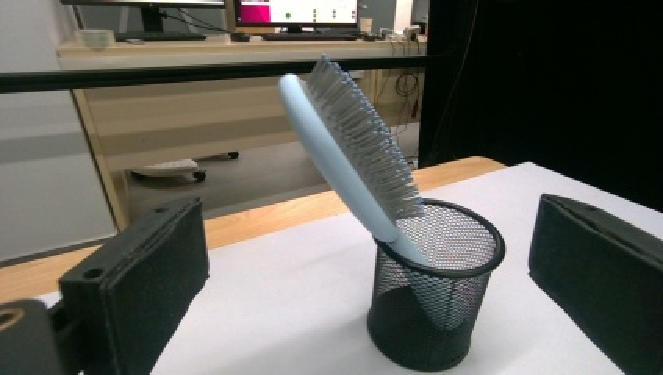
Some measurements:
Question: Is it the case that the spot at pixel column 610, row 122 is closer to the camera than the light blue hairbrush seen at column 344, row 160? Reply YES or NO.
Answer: NO

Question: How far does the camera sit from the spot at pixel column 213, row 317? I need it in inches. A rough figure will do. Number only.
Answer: 11

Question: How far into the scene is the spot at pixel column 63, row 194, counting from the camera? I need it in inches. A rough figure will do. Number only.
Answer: 46

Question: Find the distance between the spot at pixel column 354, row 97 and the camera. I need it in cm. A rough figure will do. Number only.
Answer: 18

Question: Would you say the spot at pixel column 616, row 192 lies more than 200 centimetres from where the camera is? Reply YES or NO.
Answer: NO

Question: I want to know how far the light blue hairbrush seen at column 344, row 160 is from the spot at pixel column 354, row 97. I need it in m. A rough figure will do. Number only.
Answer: 0.03

